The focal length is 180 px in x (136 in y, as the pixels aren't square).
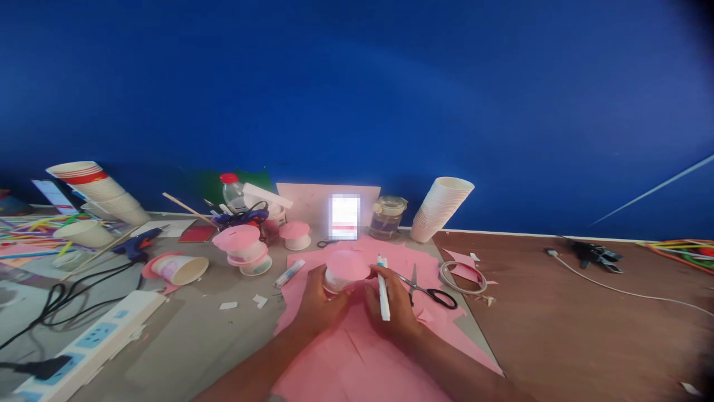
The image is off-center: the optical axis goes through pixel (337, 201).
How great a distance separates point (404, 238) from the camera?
0.498 metres

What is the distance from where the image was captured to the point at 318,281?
308 mm

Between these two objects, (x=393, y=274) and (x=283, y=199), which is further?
(x=283, y=199)

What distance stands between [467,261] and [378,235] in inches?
8.59

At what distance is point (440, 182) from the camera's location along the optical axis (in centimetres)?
35.5

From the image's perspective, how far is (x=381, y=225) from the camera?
44.4cm

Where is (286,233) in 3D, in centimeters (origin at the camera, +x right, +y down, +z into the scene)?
(-12.2, 10.1, 42.3)

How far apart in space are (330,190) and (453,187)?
263 mm

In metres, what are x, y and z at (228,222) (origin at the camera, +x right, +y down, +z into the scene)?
(-0.230, 0.059, 0.377)

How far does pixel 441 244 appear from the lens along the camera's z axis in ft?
1.562

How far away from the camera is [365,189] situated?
439 mm

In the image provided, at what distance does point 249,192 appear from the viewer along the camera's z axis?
410 millimetres

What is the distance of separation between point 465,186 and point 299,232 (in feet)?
1.244

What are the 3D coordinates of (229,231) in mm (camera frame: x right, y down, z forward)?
(-197, 74, 325)

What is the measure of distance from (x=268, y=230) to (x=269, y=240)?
4.5cm

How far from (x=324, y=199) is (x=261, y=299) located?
310mm

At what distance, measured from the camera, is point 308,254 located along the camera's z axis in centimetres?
44.3

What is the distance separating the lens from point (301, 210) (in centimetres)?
51.5

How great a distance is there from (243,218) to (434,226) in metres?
0.442
